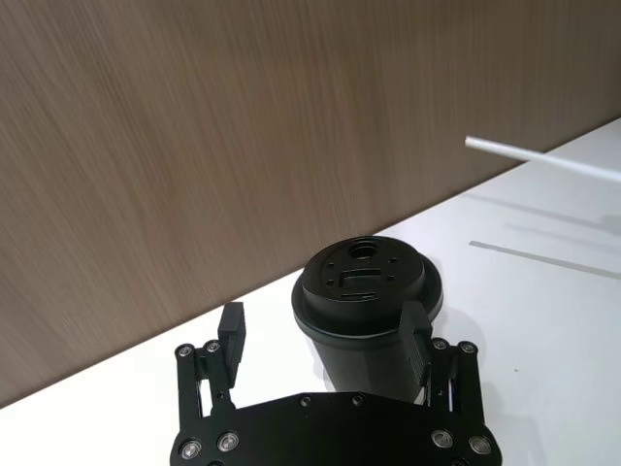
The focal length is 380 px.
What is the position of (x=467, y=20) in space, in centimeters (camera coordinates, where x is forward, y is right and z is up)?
(40.5, 16.9, 22.9)

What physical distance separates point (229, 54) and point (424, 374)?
28.6 centimetres

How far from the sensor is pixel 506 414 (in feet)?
0.773

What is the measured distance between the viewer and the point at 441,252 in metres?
0.393

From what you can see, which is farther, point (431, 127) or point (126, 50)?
point (431, 127)

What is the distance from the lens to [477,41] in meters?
0.422

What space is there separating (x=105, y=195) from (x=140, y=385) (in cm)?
16.4

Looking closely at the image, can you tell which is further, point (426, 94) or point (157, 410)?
point (426, 94)

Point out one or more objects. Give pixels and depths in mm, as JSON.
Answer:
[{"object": "lid", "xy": [365, 276], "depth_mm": 214}]

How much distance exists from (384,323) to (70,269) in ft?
0.898

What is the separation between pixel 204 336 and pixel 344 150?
23.3 cm

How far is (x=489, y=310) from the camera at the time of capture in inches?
12.30

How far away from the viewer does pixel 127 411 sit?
0.996ft

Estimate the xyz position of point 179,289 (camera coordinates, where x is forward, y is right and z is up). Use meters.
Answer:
(0.375, -0.127, -0.054)

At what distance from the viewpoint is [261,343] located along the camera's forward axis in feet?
1.125

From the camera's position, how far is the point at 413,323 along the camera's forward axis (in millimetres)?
161

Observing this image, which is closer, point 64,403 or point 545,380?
point 545,380

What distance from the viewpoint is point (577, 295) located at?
0.308 m
